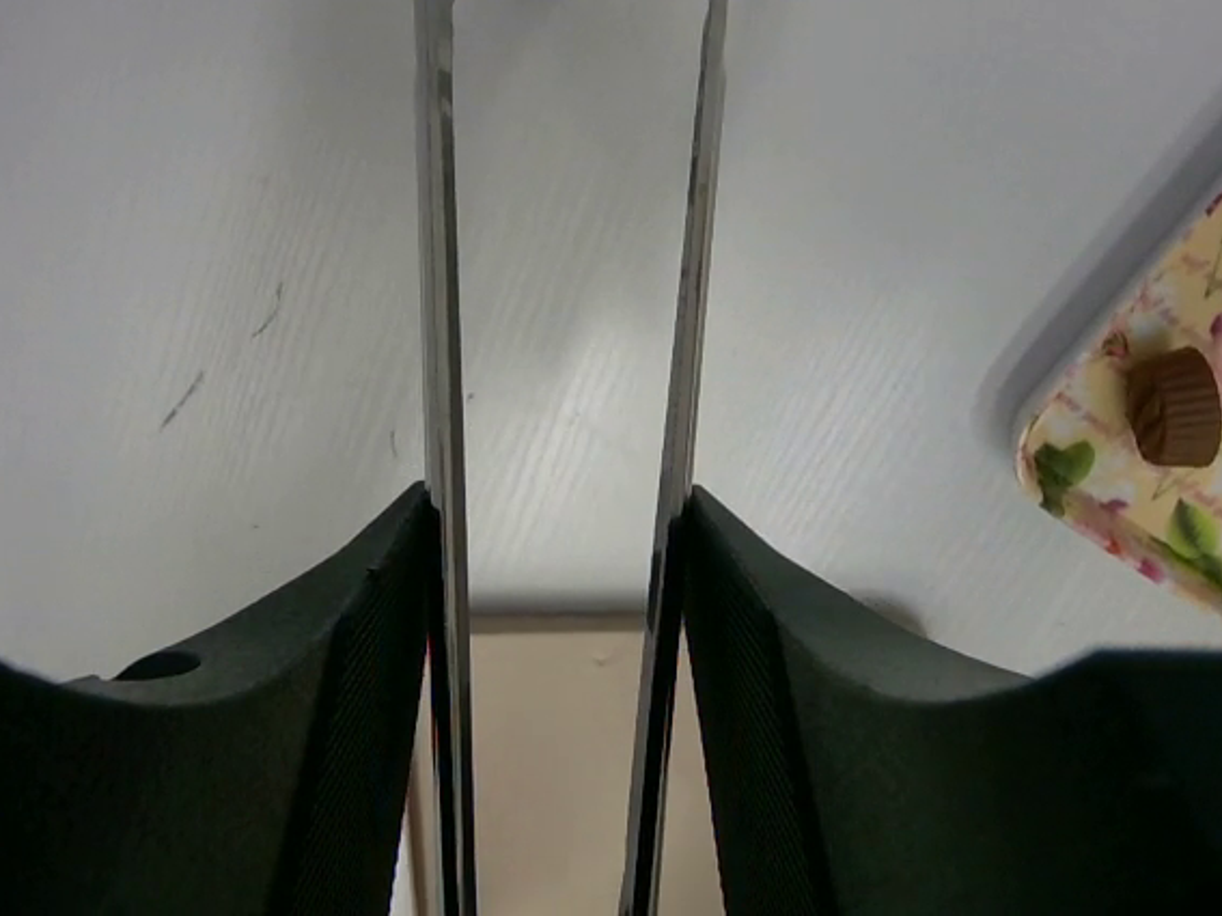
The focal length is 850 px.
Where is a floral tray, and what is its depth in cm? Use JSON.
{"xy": [1179, 522], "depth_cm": 27.4}
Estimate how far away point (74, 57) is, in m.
0.222
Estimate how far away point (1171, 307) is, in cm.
24.7
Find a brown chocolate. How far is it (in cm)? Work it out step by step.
Pixel: (1173, 393)
Opposite edges: (1174, 352), (1174, 466)
Size in the image = 466 - 352 = 114 px
Physical size ~ 3.4 cm
Depth = focal length * physical size / size in the image = 850 * 3.4 / 114 = 25.4 cm
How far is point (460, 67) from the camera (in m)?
0.224
